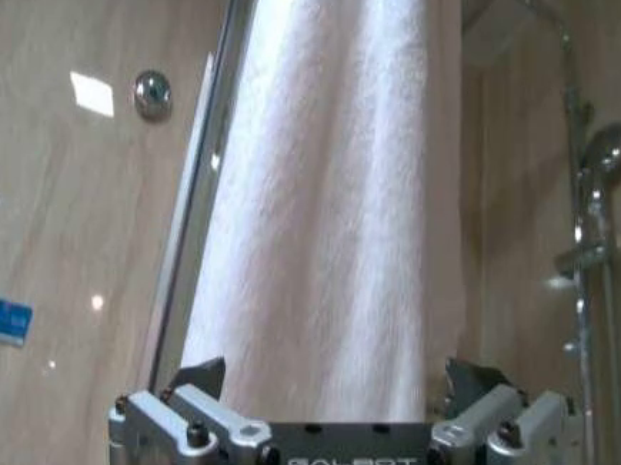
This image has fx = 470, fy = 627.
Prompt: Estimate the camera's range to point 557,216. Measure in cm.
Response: 114.5cm

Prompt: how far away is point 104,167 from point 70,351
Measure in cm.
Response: 31.8cm

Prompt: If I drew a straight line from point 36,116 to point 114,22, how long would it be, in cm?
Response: 26.4cm

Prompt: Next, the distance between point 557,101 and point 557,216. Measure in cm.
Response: 24.8cm

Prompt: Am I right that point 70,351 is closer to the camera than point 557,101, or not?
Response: Yes

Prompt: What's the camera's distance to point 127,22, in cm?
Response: 117.7cm

